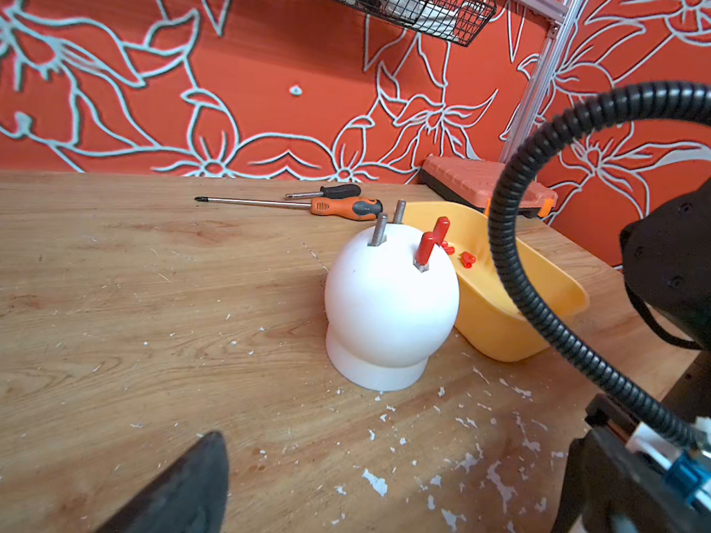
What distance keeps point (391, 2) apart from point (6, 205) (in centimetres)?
47.4

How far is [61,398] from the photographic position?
0.274m

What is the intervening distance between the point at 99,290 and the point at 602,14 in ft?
3.216

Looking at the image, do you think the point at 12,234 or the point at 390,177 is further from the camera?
the point at 390,177

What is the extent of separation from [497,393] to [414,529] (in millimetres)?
148

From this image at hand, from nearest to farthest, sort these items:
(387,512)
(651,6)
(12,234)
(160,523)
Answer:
(160,523) < (387,512) < (12,234) < (651,6)

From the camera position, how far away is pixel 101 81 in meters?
0.495

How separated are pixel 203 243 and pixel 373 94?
411 millimetres

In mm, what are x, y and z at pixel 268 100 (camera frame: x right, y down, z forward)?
(-134, -250, 597)

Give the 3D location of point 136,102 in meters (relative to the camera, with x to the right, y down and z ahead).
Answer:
(-0.287, -0.208, 0.523)

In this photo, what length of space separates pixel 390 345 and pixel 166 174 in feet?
1.434

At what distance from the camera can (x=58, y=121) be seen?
1.637 feet

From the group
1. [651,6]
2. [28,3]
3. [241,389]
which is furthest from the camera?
[651,6]

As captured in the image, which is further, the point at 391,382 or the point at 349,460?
the point at 391,382

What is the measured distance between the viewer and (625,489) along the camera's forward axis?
0.244 feet

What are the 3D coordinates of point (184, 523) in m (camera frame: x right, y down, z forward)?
(-0.036, 0.052, 0.090)

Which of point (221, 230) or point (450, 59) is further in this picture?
point (450, 59)

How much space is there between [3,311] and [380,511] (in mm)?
312

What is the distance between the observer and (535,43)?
78.7 cm

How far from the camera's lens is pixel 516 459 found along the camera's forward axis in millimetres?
294

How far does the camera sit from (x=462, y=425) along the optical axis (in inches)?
12.21

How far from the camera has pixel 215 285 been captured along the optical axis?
0.389 metres

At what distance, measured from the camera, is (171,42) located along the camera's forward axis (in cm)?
50.3
